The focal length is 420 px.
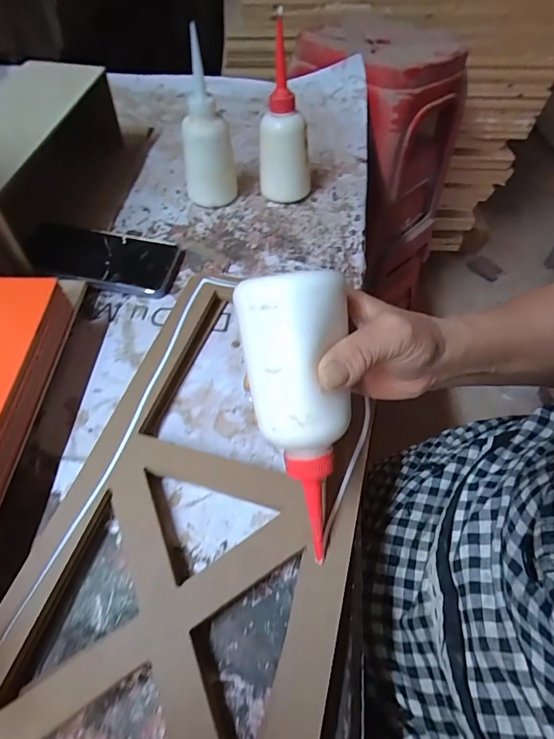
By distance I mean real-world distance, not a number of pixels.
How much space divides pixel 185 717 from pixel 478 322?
0.284 metres

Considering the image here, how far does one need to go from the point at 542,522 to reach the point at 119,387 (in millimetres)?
323

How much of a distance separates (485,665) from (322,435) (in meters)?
0.181

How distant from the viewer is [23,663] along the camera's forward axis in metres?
0.241

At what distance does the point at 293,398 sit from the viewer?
215 mm

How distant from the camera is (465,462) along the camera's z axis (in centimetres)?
36.3

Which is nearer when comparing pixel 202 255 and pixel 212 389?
pixel 212 389

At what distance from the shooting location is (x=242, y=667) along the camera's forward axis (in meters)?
0.243

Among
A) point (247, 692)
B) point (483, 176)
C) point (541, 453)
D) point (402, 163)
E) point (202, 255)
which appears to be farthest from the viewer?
point (483, 176)

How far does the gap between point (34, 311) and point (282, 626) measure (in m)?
0.303

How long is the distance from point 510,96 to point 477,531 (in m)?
1.196

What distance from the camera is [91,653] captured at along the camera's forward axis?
0.230 metres

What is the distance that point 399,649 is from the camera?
318 millimetres

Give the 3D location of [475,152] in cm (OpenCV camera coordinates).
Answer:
(55.2, -60.2, 115.3)

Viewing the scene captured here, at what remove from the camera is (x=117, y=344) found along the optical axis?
0.396m

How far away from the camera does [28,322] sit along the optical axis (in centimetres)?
33.9

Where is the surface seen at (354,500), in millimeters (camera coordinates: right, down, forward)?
(53, 90, 285)

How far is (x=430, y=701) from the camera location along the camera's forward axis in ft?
0.965

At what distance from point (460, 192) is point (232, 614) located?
1332mm

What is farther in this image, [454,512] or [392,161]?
[392,161]

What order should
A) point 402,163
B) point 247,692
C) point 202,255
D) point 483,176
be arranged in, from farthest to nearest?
1. point 483,176
2. point 402,163
3. point 202,255
4. point 247,692

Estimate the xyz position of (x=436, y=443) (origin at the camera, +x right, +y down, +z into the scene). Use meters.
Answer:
(0.164, 0.076, 0.426)

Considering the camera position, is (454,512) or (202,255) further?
(202,255)
